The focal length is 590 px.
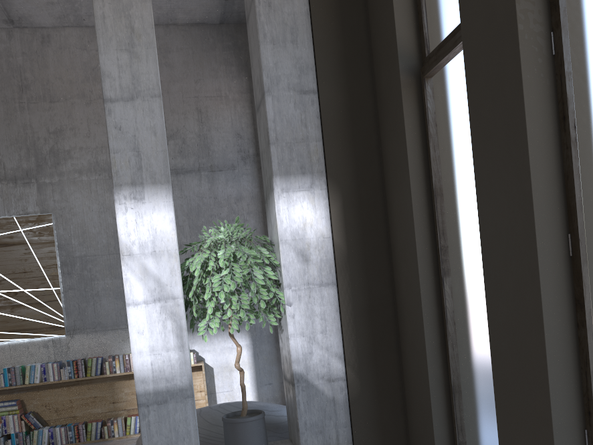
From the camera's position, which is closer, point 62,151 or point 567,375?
point 567,375

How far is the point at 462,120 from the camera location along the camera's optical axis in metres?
3.75

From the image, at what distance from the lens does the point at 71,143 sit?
750 cm

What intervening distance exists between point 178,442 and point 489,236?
2576mm

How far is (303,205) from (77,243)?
159 inches

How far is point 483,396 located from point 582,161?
1644 millimetres

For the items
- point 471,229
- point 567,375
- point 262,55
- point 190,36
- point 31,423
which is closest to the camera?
point 567,375

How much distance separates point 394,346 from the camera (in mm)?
4440

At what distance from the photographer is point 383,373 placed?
4.39 m

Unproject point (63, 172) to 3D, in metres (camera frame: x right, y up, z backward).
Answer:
(-2.90, 0.61, -7.44)

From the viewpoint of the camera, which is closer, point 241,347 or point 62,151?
point 241,347

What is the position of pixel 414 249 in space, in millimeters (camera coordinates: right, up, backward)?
(813, -192, -4075)

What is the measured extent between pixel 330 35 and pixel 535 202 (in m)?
2.48

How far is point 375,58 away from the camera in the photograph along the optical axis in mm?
4618

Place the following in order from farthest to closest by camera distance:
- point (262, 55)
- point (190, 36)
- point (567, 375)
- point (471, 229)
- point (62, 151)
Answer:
point (190, 36), point (62, 151), point (262, 55), point (471, 229), point (567, 375)

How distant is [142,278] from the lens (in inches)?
164

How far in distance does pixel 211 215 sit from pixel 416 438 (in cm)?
439

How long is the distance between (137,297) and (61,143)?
13.4 feet

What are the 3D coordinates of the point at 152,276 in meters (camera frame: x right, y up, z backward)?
(-1.03, -0.39, -4.17)

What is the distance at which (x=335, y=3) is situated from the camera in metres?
4.70

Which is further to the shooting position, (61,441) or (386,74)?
(61,441)

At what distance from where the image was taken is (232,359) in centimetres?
752

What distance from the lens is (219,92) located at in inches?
313
